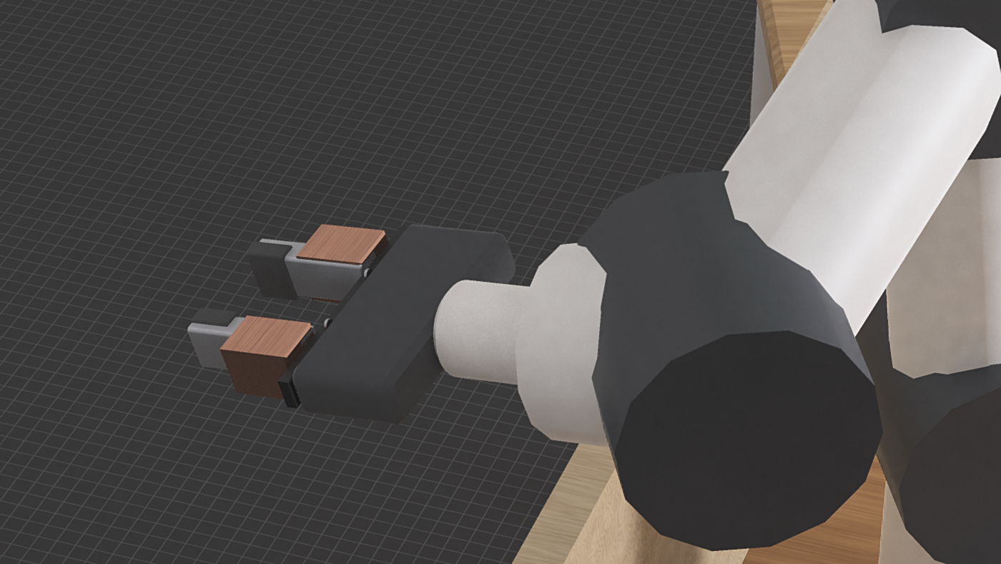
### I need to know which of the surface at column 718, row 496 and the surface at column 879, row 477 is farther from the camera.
the surface at column 879, row 477

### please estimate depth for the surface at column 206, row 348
1.64 m

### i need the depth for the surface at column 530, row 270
3.45 m

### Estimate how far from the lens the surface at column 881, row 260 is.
1.55 m

